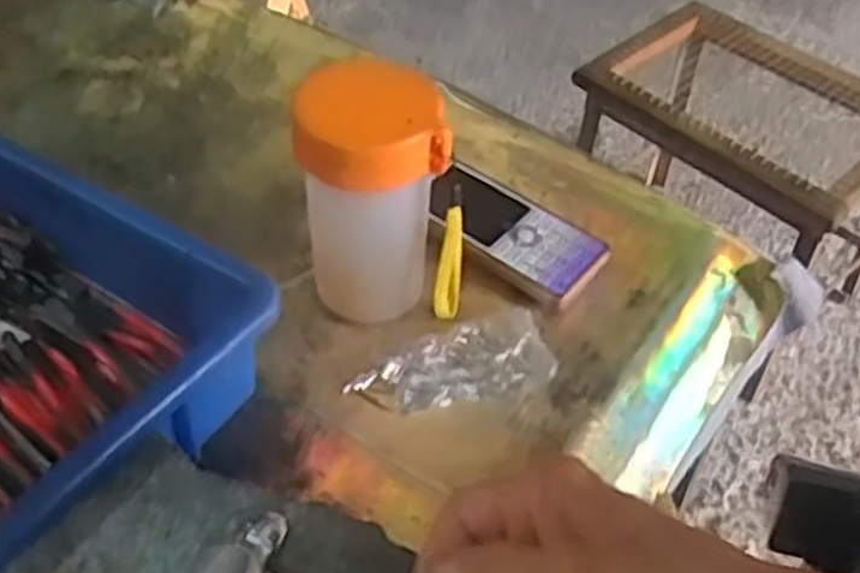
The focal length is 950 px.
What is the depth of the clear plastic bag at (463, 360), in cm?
49.9
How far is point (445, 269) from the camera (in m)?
0.487
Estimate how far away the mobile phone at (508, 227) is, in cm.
55.6
